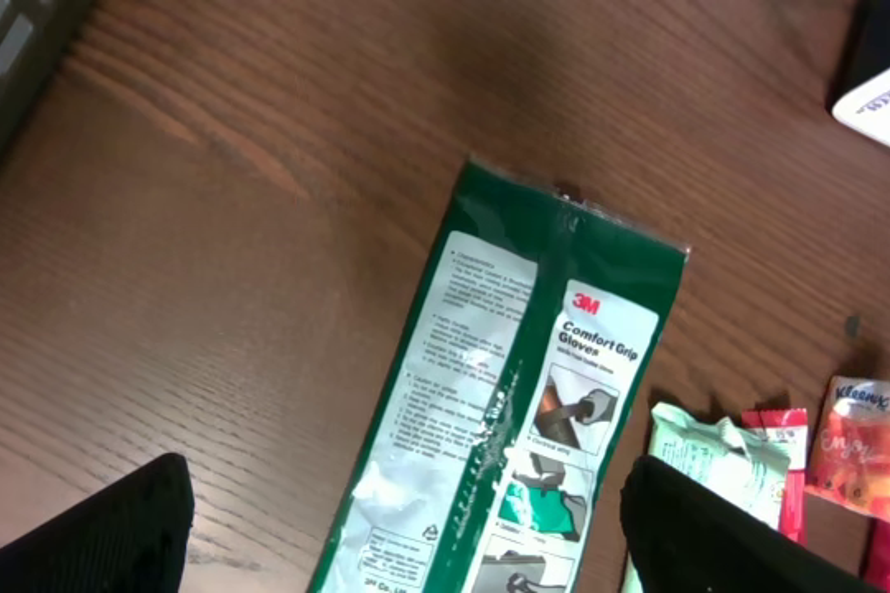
Input: Is the packet at pixel (548, 290) at a distance of less than 40 cm from the tips of the gripper fingers? (yes/no)
Output: yes
Input: How far is the red sachet at pixel (778, 425) in front of your fingers, counting only the direction they point?
Output: 17 cm
Input: Sideways, where's the red sachet at pixel (778, 425) compared to the fingertips?
Output: 22 cm right
